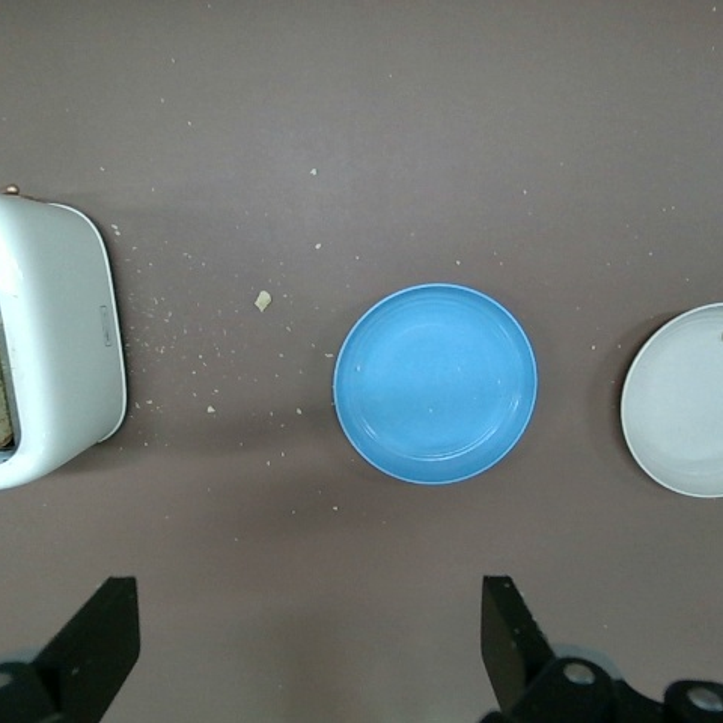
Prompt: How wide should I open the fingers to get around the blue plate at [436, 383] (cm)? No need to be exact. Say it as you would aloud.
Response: Twenty centimetres.

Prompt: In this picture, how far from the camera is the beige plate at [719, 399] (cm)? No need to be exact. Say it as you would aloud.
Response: Fifty-eight centimetres.

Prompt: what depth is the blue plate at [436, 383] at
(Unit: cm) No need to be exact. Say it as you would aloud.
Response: Fifty-eight centimetres.

